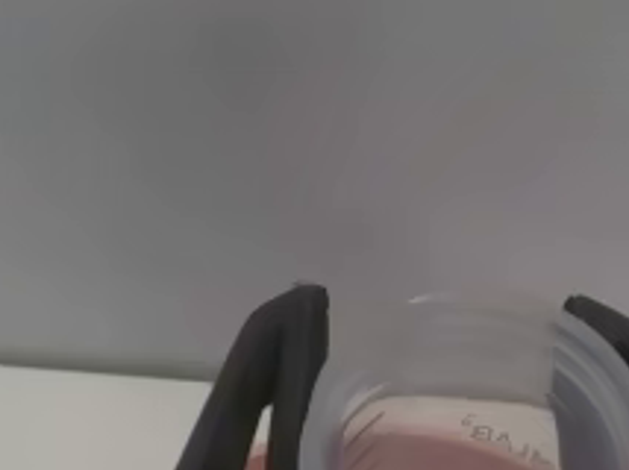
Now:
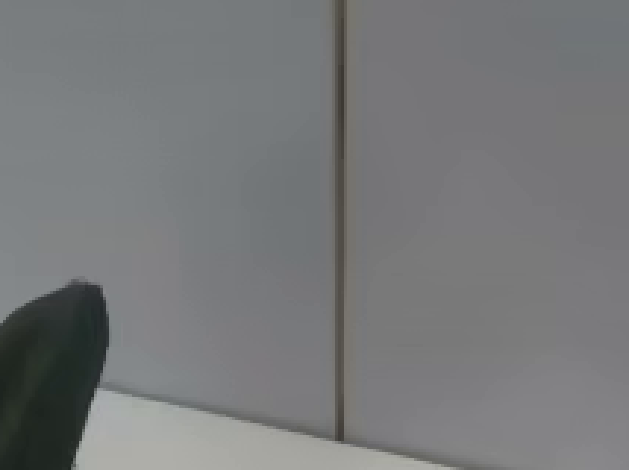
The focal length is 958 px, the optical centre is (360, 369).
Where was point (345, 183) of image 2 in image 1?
out of view
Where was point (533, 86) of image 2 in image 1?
out of view
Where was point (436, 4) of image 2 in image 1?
out of view
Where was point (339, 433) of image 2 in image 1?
out of view
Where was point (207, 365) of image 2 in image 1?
out of view
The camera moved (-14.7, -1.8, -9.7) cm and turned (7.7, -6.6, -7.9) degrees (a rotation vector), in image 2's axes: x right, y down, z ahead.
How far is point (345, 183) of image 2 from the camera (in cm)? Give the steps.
In image 1: out of view, so can't triangulate
Estimated depth ≈ 34.5 cm
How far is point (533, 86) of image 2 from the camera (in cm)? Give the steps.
In image 1: out of view, so can't triangulate
Estimated depth ≈ 30.0 cm
